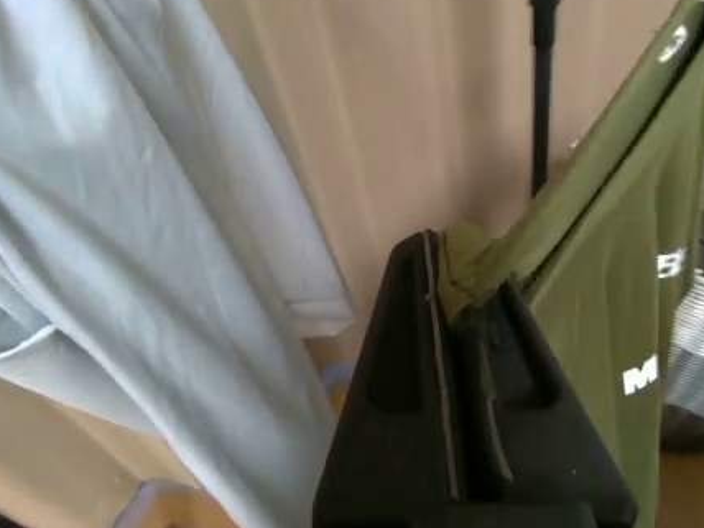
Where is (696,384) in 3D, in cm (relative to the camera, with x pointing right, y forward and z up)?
(50.6, 73.1, -17.7)

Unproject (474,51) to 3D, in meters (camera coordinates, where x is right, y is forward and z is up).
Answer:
(0.196, 0.842, 0.341)

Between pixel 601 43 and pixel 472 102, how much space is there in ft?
0.872

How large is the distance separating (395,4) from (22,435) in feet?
2.874

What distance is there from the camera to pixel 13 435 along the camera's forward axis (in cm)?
86.9

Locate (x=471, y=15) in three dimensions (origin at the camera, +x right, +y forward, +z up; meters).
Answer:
(0.183, 0.808, 0.383)

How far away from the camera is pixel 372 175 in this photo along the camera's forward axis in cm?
89.3

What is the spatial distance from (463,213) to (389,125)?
26.2 centimetres

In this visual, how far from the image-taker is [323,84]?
2.539 ft

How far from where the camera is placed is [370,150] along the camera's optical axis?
2.846ft

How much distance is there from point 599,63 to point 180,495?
1.179 m

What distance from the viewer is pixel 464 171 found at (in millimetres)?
974

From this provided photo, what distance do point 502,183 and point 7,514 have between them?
3.520ft

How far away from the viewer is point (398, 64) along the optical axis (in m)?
0.807

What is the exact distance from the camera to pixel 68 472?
96.4 cm

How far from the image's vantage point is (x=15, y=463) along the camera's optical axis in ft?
2.976

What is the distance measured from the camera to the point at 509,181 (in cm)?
104.3

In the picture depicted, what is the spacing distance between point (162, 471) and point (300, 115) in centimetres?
76.3
